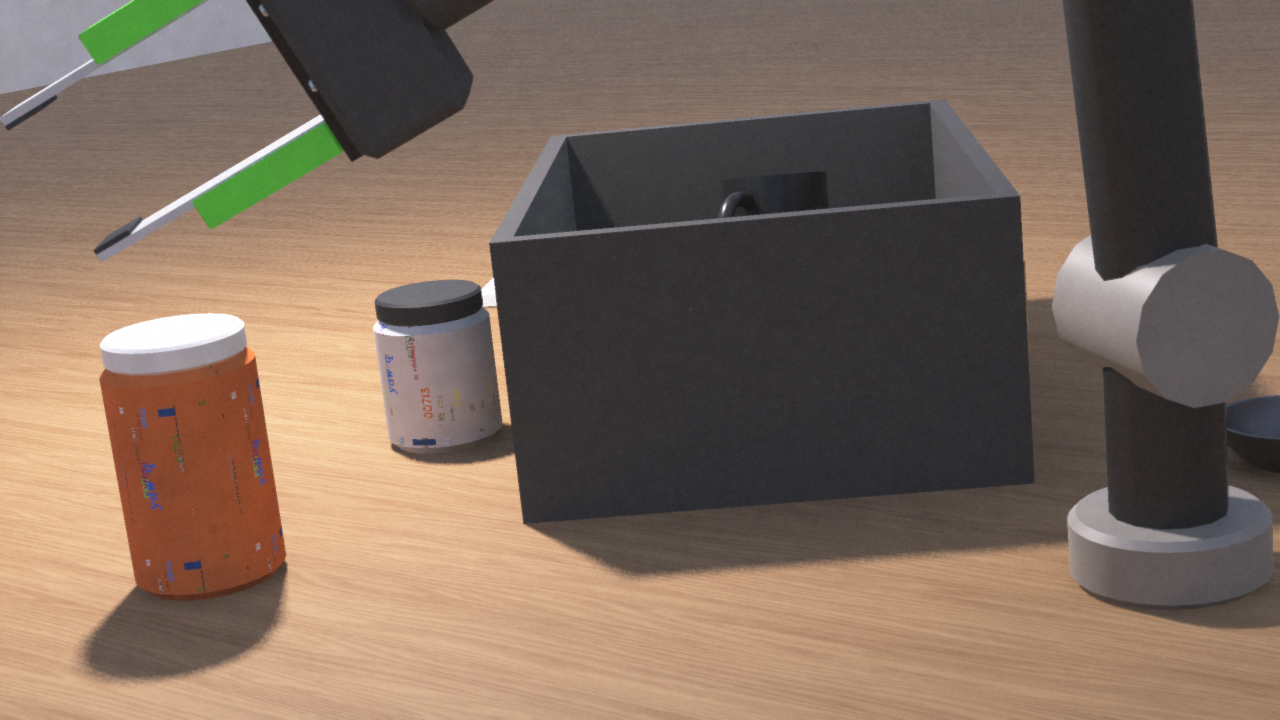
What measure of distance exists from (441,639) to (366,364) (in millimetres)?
592

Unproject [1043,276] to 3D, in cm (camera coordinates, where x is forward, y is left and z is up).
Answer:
(162.2, -33.4, 6.9)

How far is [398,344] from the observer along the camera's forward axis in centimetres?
129.1

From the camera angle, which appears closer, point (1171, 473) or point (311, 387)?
point (1171, 473)

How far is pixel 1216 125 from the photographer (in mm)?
2239

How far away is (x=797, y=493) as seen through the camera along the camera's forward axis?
1.145 meters

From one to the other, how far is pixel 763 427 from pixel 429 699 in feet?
0.965

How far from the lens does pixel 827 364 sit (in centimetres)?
112.4

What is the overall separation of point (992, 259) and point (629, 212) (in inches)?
17.74

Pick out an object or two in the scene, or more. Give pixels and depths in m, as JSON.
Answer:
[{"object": "jar", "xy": [191, 456], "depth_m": 1.063}]

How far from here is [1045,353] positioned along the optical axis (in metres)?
1.399

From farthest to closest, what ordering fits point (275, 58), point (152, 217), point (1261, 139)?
point (275, 58)
point (1261, 139)
point (152, 217)

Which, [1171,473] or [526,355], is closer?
[1171,473]

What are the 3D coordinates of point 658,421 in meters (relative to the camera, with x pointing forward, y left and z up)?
(1.137, -0.011, -0.036)

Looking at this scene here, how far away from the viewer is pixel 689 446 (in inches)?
44.90

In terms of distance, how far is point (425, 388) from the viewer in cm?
129.4

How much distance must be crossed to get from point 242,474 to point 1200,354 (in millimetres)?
513

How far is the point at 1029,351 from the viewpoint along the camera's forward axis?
4.607 ft
